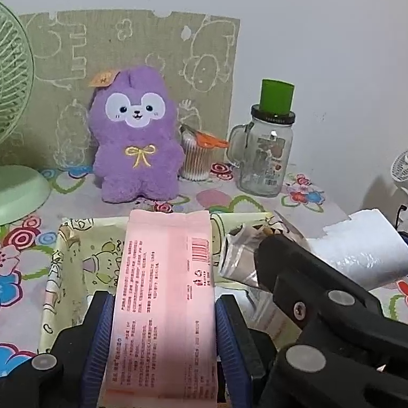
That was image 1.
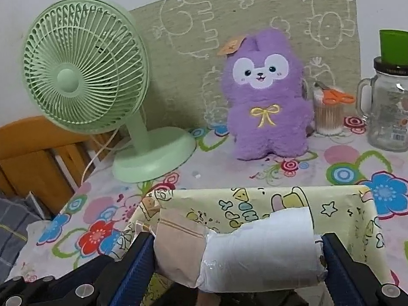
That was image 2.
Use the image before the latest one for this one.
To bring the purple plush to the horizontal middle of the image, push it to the right.
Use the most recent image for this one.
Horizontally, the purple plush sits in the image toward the right.
